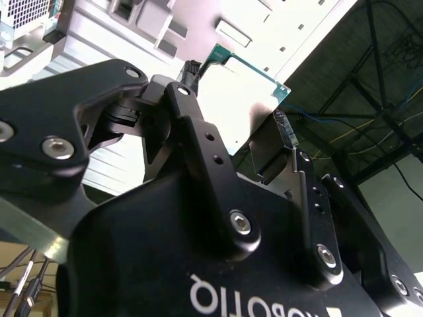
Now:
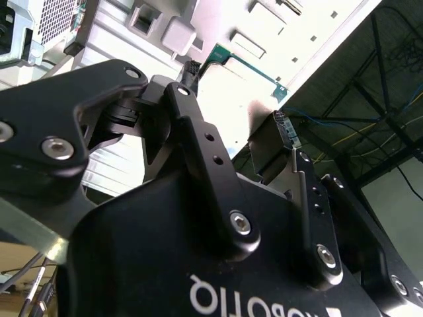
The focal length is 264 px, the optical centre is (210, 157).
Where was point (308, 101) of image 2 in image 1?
[305, 97]
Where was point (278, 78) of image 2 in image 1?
[267, 69]
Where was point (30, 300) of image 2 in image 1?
[17, 295]
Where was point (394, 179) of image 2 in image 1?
[391, 176]
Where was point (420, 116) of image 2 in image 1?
[418, 113]
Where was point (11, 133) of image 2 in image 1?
on the gripper
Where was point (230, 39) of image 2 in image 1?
[215, 27]
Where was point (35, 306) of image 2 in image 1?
[22, 302]
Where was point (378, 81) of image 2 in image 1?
[375, 77]
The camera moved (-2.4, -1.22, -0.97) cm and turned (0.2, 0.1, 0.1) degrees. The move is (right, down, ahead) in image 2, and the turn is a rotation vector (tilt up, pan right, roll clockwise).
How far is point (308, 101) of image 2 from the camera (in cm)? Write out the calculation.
Same point in image 1: (305, 97)
Lens distortion: small
With the camera's turn undone = (305, 97) rotated by (-0.2, -0.1, -0.1) degrees = (304, 98)
Shift in x = 304 - 308 = -4 px, too small to triangulate
Depth ≈ 137.6 cm
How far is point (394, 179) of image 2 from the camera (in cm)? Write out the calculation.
Same point in image 1: (391, 176)
Lens distortion: small
With the camera's turn undone = (391, 176) rotated by (-0.2, -0.1, -0.1) degrees = (390, 177)
Shift in x = 390 - 394 = -4 px, too small to triangulate
Depth ≈ 127.5 cm
